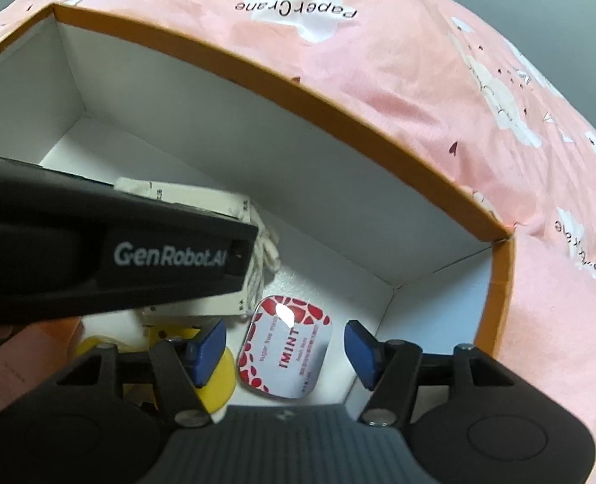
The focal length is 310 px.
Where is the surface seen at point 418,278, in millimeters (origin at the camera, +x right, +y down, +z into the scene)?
(78, 23, 195)

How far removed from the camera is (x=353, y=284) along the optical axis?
216mm

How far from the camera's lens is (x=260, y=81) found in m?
0.123

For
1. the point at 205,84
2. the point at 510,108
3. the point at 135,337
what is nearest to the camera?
the point at 205,84

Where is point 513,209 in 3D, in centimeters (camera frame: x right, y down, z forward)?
(23.6, -3.7, 29.0)

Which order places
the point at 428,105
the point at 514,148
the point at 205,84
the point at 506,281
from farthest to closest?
the point at 514,148 → the point at 428,105 → the point at 205,84 → the point at 506,281

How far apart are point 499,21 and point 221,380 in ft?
6.368

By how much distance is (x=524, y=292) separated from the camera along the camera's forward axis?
0.516ft

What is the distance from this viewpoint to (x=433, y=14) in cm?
35.7

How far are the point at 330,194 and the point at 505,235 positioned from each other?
93 mm

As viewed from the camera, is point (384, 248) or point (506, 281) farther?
point (384, 248)

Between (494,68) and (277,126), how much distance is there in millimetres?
567

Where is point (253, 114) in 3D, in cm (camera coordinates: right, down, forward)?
(-2.1, -6.1, 14.3)

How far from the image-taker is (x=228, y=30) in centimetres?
29.7

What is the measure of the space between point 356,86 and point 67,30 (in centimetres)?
26.6

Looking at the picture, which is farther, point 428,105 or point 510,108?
point 510,108

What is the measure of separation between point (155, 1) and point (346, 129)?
1.048 ft

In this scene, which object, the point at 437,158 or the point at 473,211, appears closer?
the point at 473,211

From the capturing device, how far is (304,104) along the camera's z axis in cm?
12.4

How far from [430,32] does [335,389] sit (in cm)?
41.9

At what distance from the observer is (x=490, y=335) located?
0.110m

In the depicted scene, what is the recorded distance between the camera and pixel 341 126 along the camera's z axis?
12.6cm

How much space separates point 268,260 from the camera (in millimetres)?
190
